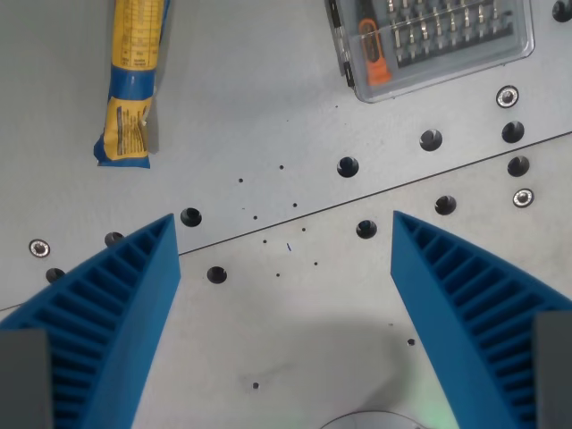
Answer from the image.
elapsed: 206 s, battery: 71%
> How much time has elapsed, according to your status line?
206 seconds
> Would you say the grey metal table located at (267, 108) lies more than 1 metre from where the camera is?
nope
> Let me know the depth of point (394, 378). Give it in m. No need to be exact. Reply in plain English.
Estimated at 0.55 metres.
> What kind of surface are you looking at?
A grey, metal-looking surface with holes
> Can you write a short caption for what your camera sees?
Blue gripper fingers above a workbench
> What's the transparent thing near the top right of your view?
It's a clear plastic case holding a set of small metal bits and an orange-handled tool.
